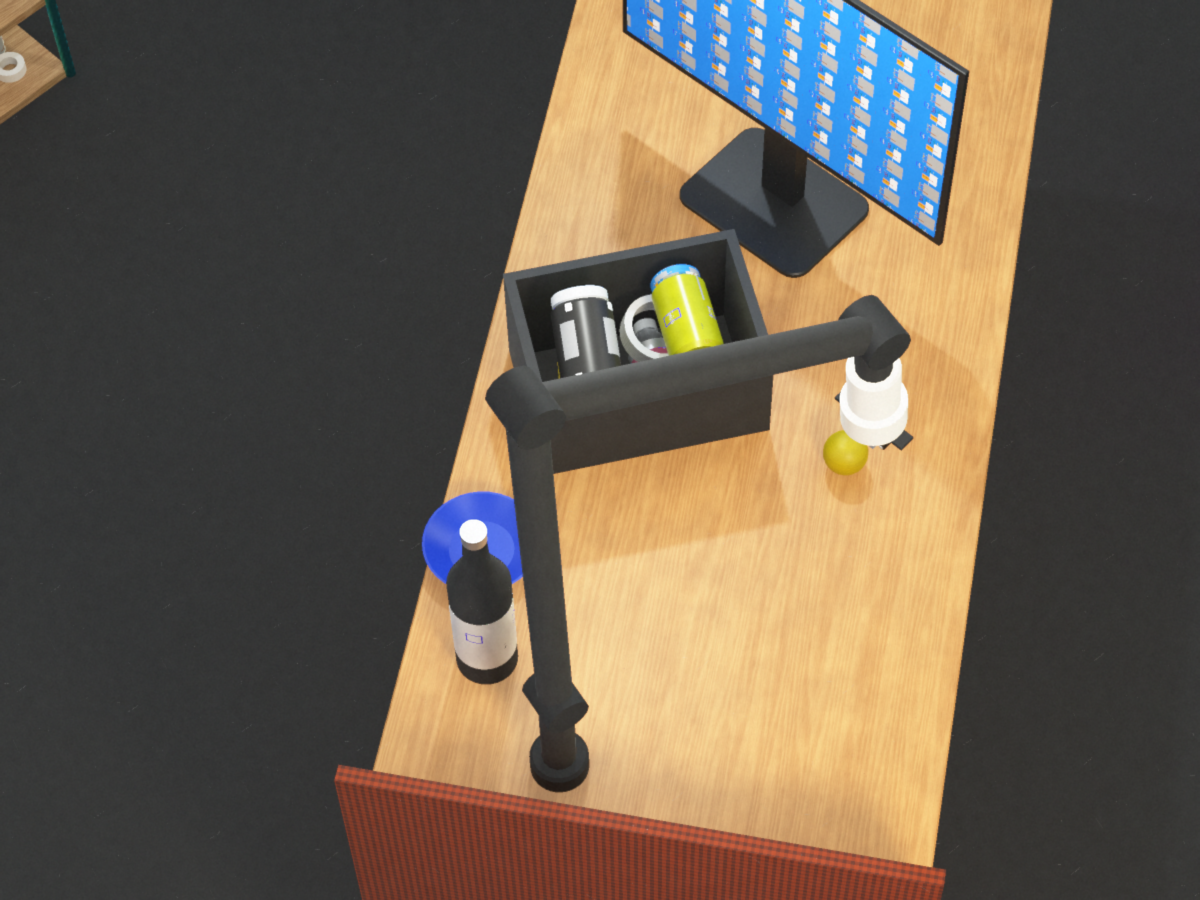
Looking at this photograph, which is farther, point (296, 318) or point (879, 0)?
point (296, 318)

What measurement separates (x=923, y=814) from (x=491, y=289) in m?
1.738

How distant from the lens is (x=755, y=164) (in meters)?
3.622

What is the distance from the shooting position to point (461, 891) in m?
3.192

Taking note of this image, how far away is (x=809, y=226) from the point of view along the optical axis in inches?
140.33

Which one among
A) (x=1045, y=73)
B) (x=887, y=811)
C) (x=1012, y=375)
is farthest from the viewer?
(x=1045, y=73)

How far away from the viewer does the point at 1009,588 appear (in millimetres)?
4264

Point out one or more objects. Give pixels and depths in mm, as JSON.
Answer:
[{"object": "jar", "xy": [684, 310], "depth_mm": 3302}]

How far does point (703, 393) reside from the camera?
10.811 ft

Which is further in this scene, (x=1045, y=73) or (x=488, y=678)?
(x=1045, y=73)

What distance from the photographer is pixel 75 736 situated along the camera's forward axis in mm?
4150

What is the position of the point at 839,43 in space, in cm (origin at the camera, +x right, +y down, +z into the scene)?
(29.1, -49.5, 322.8)

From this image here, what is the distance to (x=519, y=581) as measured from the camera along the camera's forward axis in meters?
3.290

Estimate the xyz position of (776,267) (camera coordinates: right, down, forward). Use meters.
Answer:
(0.235, -0.243, 3.531)

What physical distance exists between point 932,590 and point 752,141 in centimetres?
73.0

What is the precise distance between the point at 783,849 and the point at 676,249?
32.17 inches

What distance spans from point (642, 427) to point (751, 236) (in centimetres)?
37.6

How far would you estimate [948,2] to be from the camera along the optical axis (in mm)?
3786
